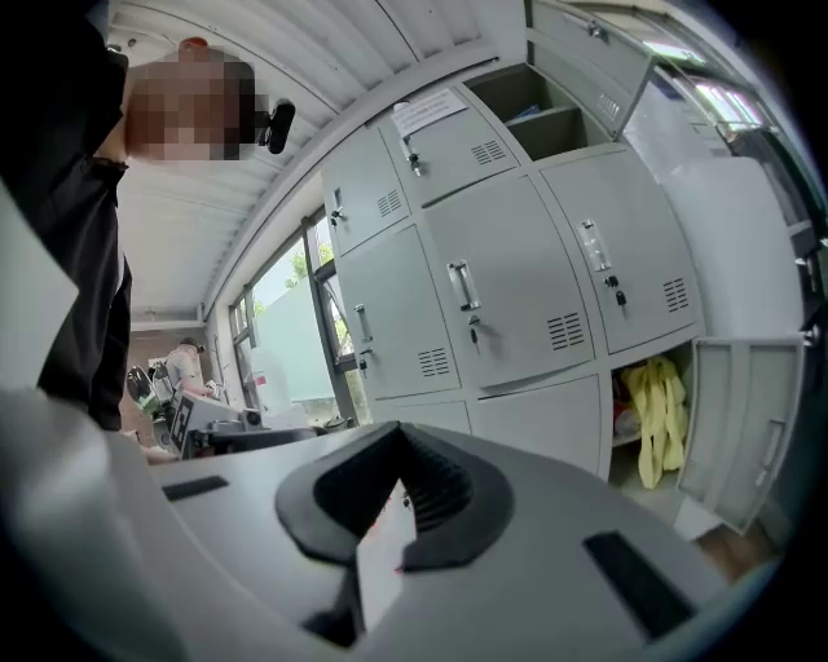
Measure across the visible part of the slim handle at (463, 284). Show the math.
Real span ≈ 10.6 cm
Endpoints: (456, 262), (471, 309)
Span in pixels = sqrt((471 - 456)^2 + (309 - 262)^2) = 49 px
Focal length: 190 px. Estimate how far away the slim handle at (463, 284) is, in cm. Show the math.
Depth = focal length * real span / span in pixels = 190 * 10.6 / 49 = 41.1 cm
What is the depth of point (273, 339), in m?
2.102
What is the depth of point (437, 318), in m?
0.455
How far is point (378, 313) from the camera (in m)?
0.523
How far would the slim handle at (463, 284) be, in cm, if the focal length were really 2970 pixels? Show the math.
Depth = focal length * real span / span in pixels = 2970 * 10.6 / 49 = 642.5 cm
